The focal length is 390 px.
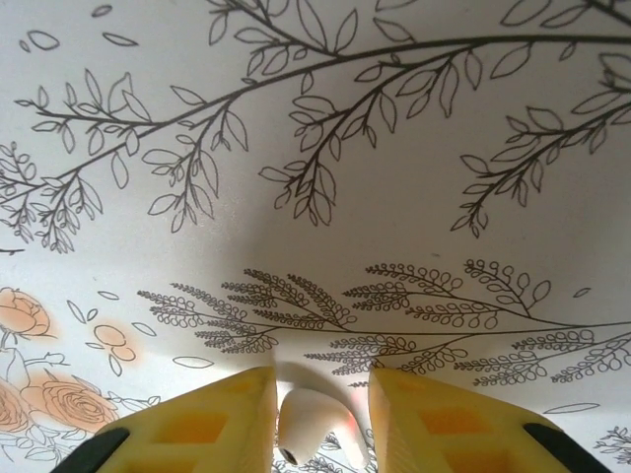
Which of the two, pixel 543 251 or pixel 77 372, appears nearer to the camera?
pixel 543 251

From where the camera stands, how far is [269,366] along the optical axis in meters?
0.095

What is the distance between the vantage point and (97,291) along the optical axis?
0.093 meters

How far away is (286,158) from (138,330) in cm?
6.3

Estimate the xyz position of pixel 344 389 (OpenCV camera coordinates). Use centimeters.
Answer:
(0.6, 3.8, 9.5)

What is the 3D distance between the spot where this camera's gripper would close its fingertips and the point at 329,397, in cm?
0.5

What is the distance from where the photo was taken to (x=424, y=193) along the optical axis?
66 mm

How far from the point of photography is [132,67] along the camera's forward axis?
0.063 m

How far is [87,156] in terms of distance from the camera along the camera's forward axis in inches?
2.90

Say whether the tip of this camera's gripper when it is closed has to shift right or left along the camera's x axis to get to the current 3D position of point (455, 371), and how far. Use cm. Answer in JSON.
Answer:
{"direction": "right", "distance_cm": 2.9}

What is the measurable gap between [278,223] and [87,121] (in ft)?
0.130

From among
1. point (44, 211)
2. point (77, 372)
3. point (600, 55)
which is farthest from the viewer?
point (77, 372)

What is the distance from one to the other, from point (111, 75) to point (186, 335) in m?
0.060

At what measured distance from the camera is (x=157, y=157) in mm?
71

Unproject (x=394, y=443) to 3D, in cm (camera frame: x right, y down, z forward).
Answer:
(1.3, 3.6, 6.7)

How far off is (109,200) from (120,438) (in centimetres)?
4.5

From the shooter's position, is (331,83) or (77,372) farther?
(77,372)

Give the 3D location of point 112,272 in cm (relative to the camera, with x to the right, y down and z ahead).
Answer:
(-4.7, 0.8, 8.8)

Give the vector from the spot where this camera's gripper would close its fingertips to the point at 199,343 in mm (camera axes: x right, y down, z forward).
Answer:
(-31, -9, 2)

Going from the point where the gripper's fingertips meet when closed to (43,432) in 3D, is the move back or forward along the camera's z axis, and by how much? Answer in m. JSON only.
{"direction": "forward", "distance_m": 0.042}

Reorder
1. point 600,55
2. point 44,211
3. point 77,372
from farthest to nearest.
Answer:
point 77,372, point 44,211, point 600,55

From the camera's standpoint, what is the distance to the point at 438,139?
6.1 cm

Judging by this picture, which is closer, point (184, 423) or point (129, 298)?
point (184, 423)

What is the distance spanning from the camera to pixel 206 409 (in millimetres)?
71

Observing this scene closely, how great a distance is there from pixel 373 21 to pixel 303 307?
0.056 meters

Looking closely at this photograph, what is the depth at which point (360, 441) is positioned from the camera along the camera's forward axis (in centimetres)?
10.2
